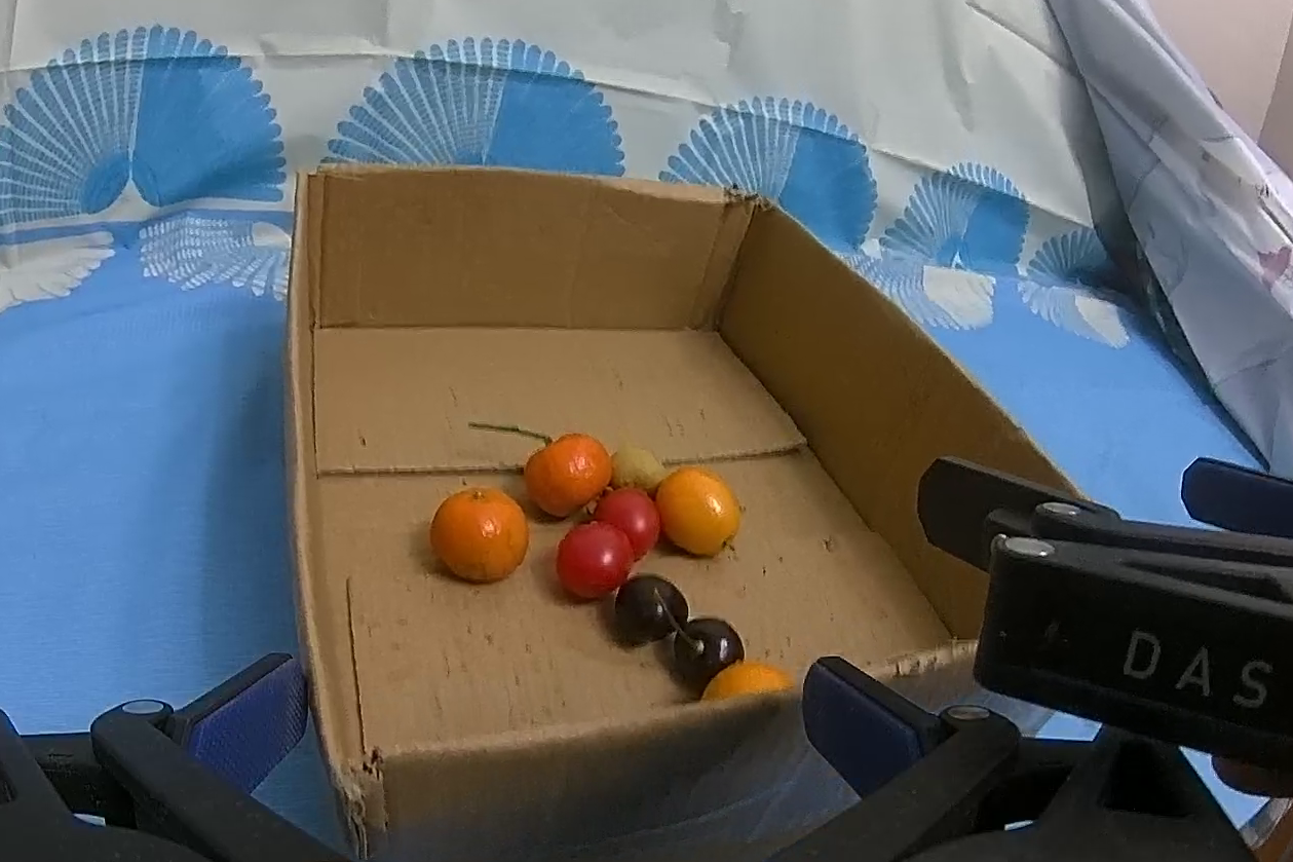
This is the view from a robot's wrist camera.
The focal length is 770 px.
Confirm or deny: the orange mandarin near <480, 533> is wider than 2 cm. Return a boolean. true
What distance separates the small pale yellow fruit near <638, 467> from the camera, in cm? It's 35.5 cm away.
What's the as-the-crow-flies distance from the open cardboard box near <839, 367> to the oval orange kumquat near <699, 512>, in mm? Roughly 135 mm in a straight line.
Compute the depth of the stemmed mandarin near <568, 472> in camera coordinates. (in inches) It's about 13.4 in away.
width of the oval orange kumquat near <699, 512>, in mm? 42 mm or so.
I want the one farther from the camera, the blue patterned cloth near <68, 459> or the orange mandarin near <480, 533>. That's the blue patterned cloth.
